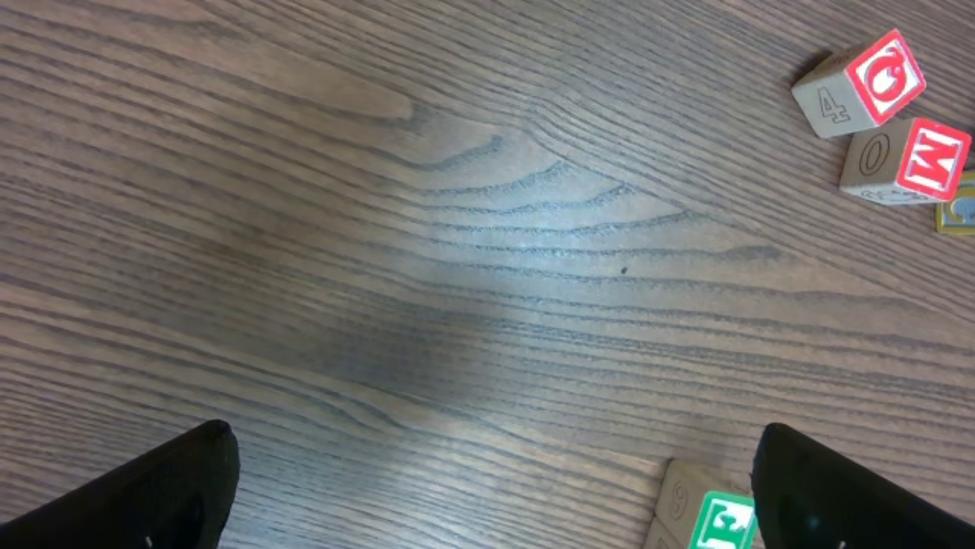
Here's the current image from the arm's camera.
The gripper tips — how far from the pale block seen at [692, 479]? 17.3 cm
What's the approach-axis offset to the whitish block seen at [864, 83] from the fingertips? 15.0 cm
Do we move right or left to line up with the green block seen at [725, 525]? right
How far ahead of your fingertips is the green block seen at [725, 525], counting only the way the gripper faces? 7.5 cm
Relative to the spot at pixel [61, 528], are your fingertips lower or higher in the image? higher
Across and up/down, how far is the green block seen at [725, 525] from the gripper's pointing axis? 10.4 cm right, then 12.1 cm down
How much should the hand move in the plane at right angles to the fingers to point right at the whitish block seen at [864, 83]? 15.8 cm right, then 5.5 cm up
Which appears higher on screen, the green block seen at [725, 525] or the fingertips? the fingertips
